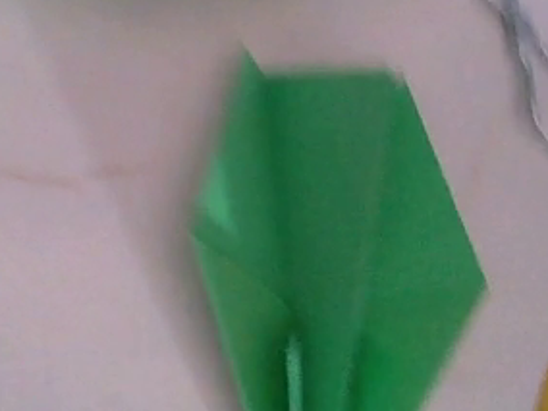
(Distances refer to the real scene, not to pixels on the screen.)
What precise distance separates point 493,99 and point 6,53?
226 mm

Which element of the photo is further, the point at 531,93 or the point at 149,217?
the point at 531,93

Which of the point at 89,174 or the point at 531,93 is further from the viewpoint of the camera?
the point at 531,93

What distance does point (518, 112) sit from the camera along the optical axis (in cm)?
37.8

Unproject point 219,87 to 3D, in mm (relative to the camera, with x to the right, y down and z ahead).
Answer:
(-24, -52, 333)

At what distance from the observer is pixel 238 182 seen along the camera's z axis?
0.303 m

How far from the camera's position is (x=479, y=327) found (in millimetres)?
342

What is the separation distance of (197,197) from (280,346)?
68 millimetres

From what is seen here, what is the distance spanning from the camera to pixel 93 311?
0.291 m

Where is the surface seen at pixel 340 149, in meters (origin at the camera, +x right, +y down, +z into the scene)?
(0.025, -0.022, 0.300)

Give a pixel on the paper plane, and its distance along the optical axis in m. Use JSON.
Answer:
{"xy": [342, 294], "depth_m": 0.293}

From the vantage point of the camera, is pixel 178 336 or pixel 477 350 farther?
pixel 477 350

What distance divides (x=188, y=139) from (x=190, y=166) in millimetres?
12

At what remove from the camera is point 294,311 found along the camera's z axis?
302 mm

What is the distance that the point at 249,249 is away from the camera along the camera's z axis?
11.78 inches

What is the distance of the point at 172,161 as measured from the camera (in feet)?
1.041

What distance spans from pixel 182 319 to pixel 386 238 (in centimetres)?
8.8

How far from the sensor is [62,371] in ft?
0.927
